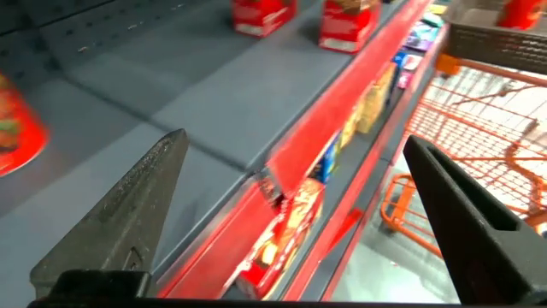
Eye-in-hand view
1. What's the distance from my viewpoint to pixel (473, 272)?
3.2 inches
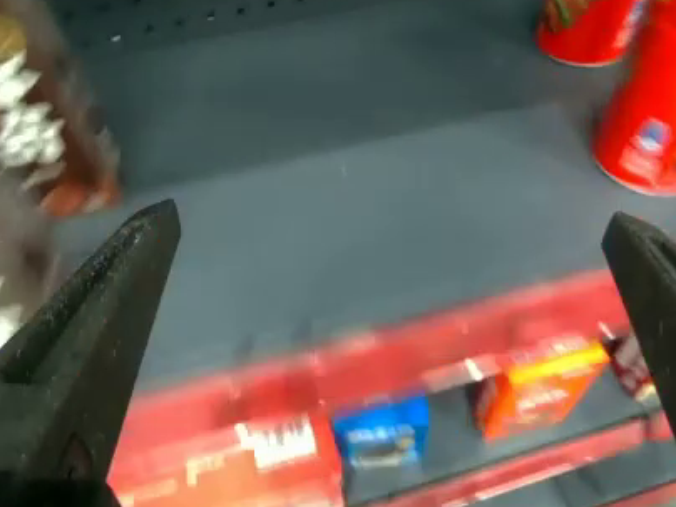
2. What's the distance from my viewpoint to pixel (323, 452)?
19.6 inches
